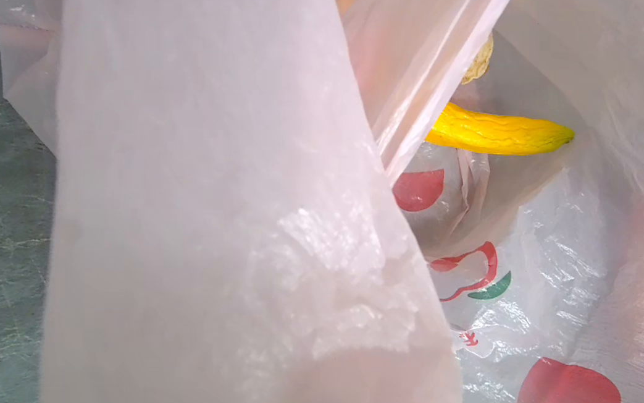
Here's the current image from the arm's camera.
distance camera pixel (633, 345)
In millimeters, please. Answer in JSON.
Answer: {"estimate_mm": 224}
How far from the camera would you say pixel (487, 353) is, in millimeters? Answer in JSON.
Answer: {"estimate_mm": 242}
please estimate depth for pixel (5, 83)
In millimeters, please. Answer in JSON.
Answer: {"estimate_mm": 237}
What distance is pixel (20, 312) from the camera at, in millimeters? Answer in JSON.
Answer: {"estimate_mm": 224}
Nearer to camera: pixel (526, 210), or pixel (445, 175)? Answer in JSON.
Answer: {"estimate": "pixel (526, 210)"}
